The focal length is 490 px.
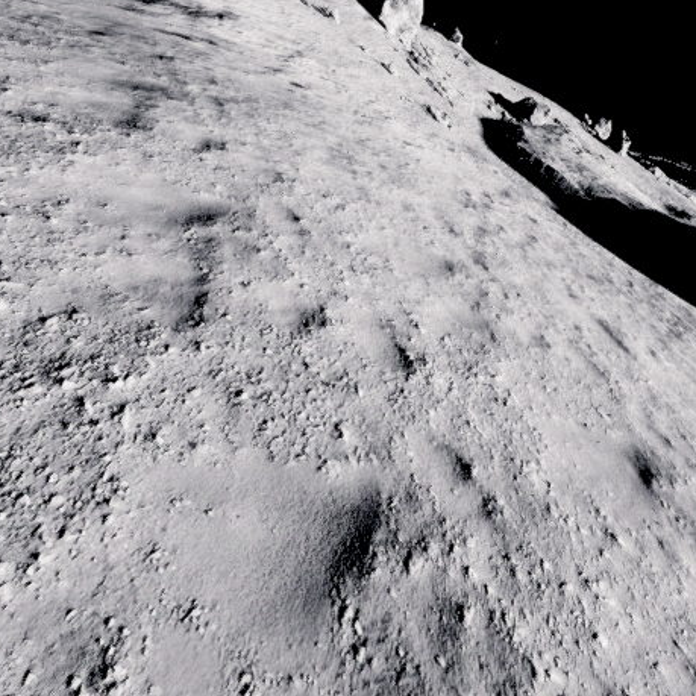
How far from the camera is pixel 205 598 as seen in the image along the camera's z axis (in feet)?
8.28

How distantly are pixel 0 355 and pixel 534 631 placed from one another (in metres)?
3.90

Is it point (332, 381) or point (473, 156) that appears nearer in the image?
point (332, 381)

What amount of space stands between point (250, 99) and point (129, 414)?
369 inches

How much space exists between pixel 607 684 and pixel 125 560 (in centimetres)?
298

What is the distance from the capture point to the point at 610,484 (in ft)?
16.3

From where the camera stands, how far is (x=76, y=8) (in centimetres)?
1026

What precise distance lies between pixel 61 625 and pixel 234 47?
16.3 m

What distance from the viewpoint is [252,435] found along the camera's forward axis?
3.50 m

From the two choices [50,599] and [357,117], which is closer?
[50,599]

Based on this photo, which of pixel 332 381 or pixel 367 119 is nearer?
pixel 332 381

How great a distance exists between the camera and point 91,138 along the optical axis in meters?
5.96

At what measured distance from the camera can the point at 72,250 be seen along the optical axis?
167 inches

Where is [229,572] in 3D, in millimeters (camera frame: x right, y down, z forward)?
(-652, 1233, 2675)

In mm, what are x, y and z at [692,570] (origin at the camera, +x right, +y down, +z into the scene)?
(3105, 2008, 4396)

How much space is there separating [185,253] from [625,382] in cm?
680

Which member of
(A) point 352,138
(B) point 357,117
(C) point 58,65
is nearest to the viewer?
(C) point 58,65

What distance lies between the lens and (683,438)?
689 cm

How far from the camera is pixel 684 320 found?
717 inches

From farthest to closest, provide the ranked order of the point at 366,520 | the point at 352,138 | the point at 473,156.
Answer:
the point at 473,156 → the point at 352,138 → the point at 366,520

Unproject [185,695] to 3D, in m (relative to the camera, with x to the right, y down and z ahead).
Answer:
(-0.72, 1.55, 2.17)

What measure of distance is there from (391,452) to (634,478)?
3.15 metres

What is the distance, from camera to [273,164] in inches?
313
